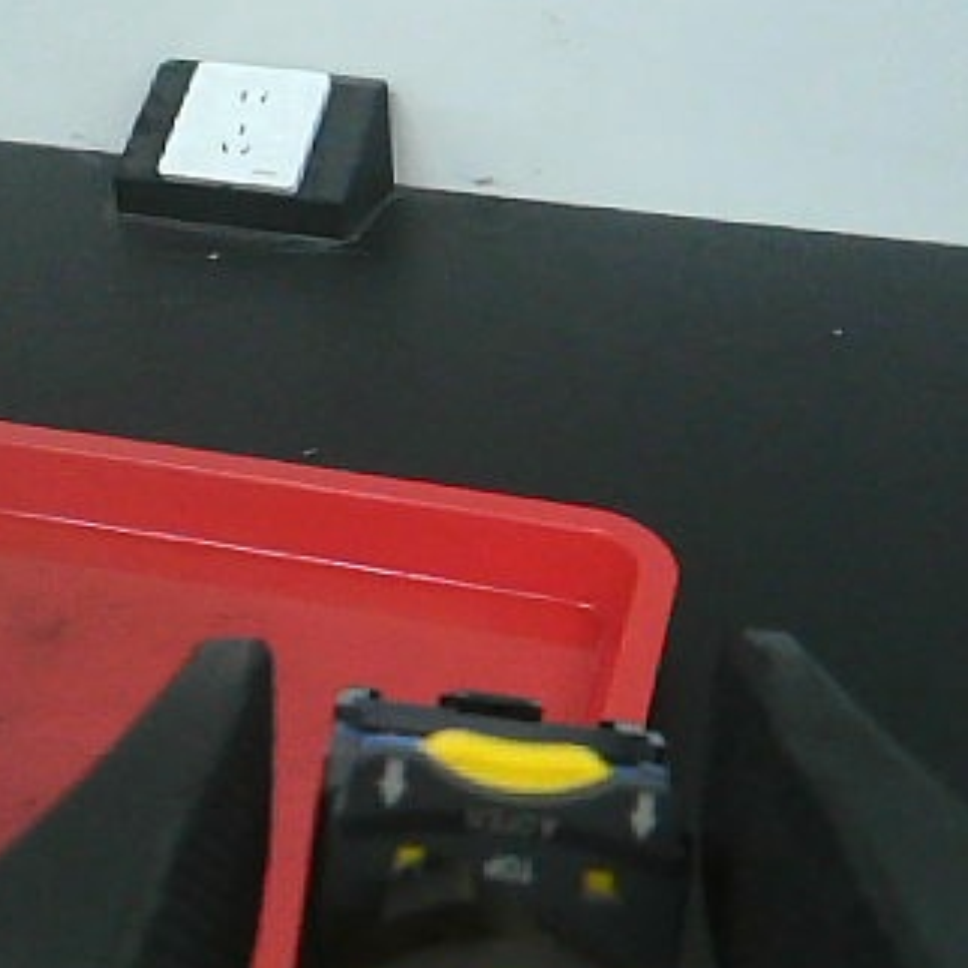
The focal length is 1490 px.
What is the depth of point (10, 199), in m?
0.910
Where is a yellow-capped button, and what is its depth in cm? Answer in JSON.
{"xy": [530, 768], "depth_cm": 10.8}
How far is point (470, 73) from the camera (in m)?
0.894
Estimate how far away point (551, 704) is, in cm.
52.4
